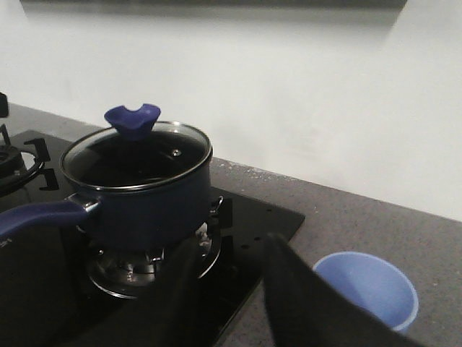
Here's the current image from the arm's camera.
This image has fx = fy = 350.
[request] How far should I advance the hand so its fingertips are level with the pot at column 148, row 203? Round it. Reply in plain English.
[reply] 22 cm more.
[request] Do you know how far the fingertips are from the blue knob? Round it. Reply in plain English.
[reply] Looks like 31 cm.
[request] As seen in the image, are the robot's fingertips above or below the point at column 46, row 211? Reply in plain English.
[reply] In the image, the robot's fingertips are below the point at column 46, row 211.
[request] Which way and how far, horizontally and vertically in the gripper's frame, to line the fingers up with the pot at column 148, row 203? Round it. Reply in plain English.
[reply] Aligning the claw with the pot at column 148, row 203 in the gripper's frame takes 8 cm to the left and 9 cm down.
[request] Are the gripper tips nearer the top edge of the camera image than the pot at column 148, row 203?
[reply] No.
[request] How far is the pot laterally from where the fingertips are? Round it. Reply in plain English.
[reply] 8 cm to the left to line up with the pot.
